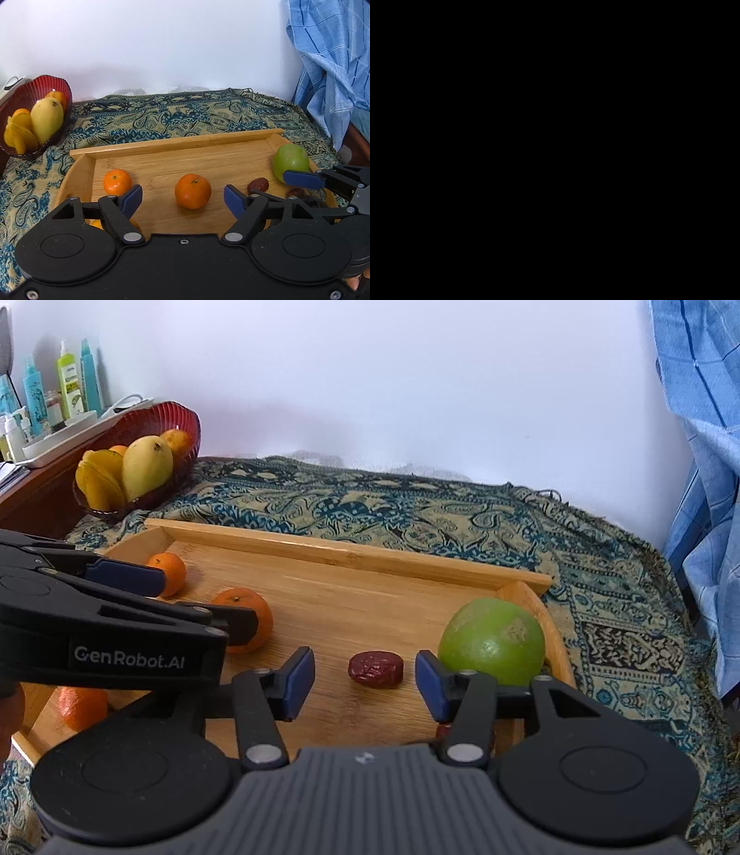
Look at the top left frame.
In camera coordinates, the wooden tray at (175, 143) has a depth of 26 cm.
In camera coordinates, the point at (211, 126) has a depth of 34 cm.
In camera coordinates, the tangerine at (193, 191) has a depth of 18 cm.
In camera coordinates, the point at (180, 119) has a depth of 35 cm.
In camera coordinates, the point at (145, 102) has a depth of 41 cm.
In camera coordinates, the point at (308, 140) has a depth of 33 cm.
